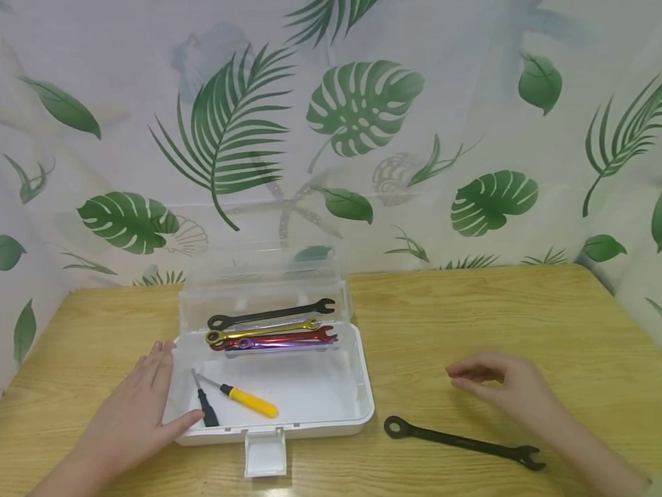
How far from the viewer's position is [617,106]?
0.484 m

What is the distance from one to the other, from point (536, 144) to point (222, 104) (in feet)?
1.431

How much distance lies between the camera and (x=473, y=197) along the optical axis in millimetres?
585

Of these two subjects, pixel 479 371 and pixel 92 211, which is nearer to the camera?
pixel 479 371

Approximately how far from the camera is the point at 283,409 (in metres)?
0.485

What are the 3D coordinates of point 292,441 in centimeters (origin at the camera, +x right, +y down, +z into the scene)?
(-5.1, 28.2, 46.9)

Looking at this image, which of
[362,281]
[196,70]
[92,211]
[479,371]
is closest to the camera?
[196,70]

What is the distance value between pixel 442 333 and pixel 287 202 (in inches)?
13.47

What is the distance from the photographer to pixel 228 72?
410mm

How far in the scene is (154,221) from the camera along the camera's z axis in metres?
0.559

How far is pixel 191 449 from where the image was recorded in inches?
17.92

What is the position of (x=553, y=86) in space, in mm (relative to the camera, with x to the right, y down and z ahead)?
(278, -224, 463)

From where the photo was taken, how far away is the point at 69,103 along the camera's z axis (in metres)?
0.412

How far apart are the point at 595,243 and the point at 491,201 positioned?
0.269 metres

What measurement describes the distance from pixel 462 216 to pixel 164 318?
0.553 meters

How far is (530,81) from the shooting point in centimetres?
45.9

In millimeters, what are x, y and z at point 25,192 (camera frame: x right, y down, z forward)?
(-453, -91, 503)

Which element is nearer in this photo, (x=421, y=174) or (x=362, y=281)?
(x=421, y=174)

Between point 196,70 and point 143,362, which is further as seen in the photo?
point 143,362

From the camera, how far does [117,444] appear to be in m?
0.370

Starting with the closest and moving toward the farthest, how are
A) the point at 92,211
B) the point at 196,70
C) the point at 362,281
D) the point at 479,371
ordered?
the point at 196,70
the point at 479,371
the point at 92,211
the point at 362,281

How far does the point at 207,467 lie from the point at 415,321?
381 mm

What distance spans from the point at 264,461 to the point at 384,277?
391 millimetres
